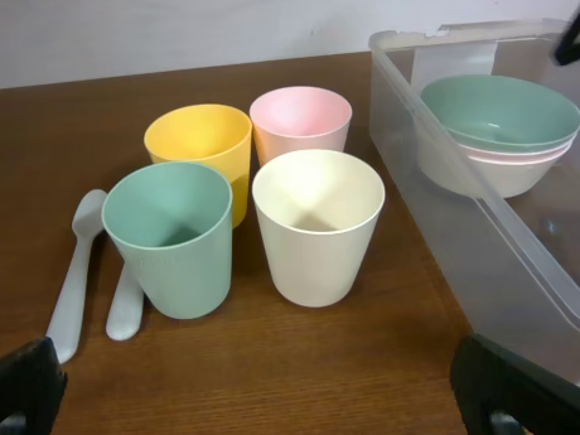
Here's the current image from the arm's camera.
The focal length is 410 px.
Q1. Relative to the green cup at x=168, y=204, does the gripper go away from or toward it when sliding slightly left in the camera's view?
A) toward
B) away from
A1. A) toward

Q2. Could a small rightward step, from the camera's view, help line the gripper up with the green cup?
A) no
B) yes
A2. A) no

